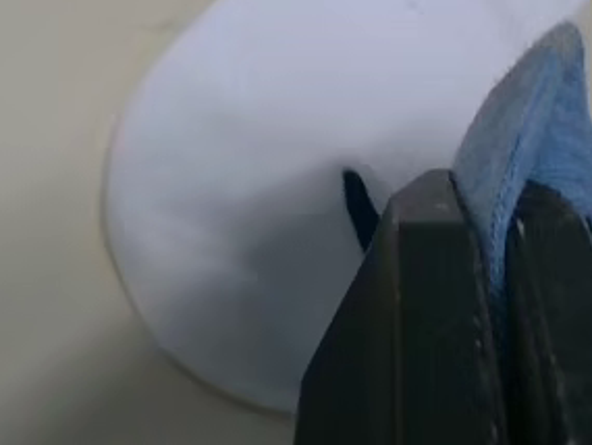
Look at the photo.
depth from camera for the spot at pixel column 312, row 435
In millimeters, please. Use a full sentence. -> The camera's distance to the spot at pixel column 312, row 435 comes out to 65 mm.
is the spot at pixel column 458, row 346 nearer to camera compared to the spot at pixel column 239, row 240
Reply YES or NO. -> YES.
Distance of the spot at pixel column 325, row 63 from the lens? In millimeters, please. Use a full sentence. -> The spot at pixel column 325, row 63 sits 199 mm from the camera.
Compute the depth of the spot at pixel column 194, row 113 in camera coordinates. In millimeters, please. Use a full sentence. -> Measured from the camera, the spot at pixel column 194, row 113 is 176 mm away.
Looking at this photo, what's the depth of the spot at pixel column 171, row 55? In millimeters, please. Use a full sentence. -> From where the picture was taken, the spot at pixel column 171, row 55 is about 183 mm away.
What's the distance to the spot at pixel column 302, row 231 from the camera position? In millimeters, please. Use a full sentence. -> Relative to the camera, the spot at pixel column 302, row 231 sits at a depth of 169 mm.
